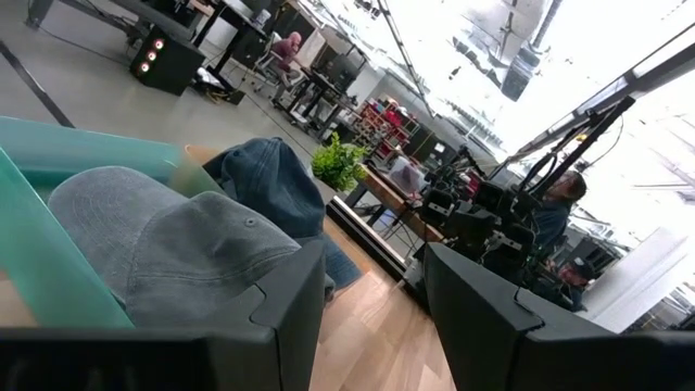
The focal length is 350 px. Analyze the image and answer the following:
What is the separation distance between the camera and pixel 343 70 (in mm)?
5317

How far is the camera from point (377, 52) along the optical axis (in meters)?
5.146

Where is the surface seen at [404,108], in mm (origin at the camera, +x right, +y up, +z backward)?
(812, 1346, -5213)

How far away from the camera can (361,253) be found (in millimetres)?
751

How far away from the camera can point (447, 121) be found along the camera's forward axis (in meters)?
5.049

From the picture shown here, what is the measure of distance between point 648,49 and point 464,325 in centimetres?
427.4

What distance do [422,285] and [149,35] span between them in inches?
135.39

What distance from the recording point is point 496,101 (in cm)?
478.3

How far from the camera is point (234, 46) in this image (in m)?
4.555

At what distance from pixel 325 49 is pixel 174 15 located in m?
2.321

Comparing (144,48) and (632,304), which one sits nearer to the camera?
(144,48)

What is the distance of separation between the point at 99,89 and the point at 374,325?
2859 millimetres

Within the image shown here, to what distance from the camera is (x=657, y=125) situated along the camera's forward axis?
388.8cm

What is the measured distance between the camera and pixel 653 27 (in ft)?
9.857

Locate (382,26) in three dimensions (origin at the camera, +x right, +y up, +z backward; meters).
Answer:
(0.475, 2.472, -5.026)

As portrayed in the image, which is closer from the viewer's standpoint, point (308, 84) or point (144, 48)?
point (144, 48)

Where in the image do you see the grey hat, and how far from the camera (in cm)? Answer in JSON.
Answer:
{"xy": [163, 244], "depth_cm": 25.2}
